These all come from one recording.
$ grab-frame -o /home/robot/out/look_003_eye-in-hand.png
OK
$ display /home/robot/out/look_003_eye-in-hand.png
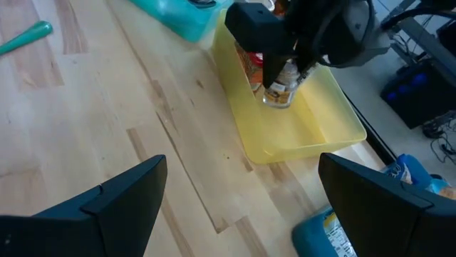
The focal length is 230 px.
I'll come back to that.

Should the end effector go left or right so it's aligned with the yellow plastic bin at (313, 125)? Right
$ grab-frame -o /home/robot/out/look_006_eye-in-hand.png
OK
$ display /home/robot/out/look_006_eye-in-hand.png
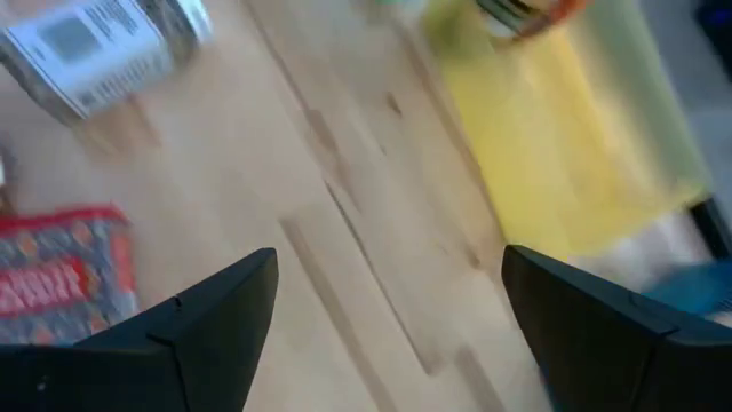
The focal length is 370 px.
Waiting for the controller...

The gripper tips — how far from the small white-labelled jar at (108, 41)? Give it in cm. 21.3 centimeters
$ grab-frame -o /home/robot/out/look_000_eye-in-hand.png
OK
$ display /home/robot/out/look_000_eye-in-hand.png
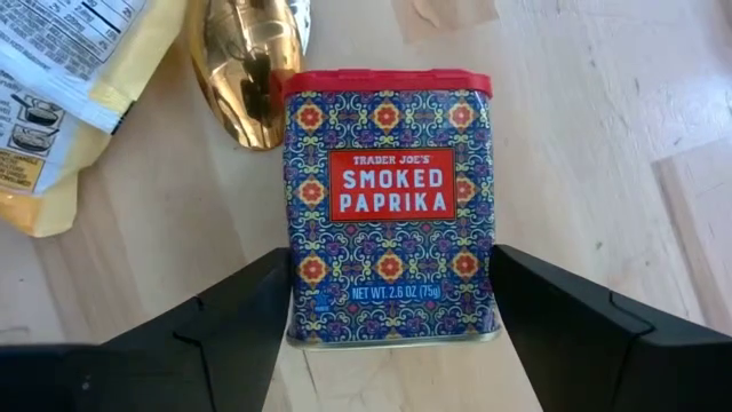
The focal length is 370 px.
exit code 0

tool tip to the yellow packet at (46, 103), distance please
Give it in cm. 11.7 centimeters
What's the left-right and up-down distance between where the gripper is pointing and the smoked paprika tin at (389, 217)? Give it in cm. 0.4 centimeters to the left, 1.7 centimeters up
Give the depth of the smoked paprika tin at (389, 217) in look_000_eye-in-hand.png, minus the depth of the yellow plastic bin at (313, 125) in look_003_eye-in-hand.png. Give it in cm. -31.9 centimeters
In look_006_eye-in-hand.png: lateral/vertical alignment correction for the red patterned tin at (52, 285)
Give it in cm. 16.3 centimeters to the left, 4.4 centimeters down
